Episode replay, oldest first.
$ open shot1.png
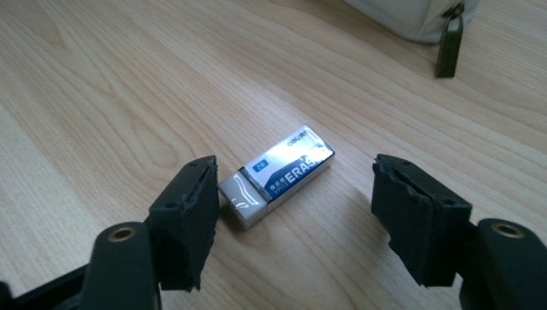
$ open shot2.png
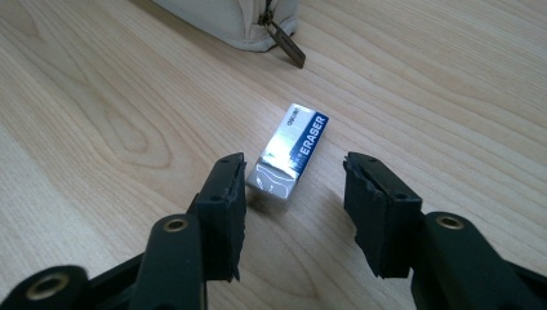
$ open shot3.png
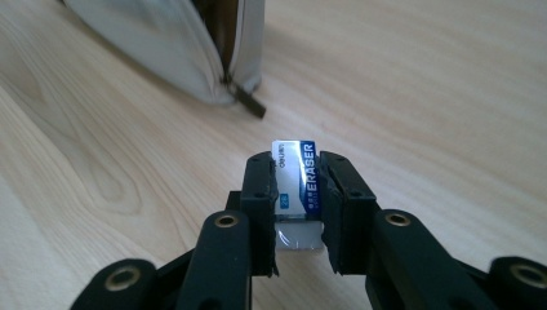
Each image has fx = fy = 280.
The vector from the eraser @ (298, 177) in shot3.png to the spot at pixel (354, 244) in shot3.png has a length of 29mm.
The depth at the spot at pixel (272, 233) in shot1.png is 103mm.
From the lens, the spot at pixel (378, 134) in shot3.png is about 162mm away.
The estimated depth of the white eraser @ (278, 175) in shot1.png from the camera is 97mm.
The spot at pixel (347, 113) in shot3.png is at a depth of 172mm.
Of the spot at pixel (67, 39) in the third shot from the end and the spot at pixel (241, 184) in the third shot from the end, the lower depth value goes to the spot at pixel (241, 184) in the third shot from the end.
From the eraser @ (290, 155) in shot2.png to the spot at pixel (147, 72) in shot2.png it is 98mm.
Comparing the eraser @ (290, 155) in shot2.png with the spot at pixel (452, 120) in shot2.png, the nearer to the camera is the eraser @ (290, 155) in shot2.png.
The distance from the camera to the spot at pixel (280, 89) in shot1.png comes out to 138mm.
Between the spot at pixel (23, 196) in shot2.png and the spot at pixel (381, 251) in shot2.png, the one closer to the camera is the spot at pixel (381, 251) in shot2.png.
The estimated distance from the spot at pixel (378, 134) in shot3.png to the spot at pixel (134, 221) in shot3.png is 138mm.
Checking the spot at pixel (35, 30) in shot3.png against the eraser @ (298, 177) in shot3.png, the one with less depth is the eraser @ (298, 177) in shot3.png.
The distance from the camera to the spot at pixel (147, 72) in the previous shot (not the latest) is 145mm.
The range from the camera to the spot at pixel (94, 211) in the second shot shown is 108mm.
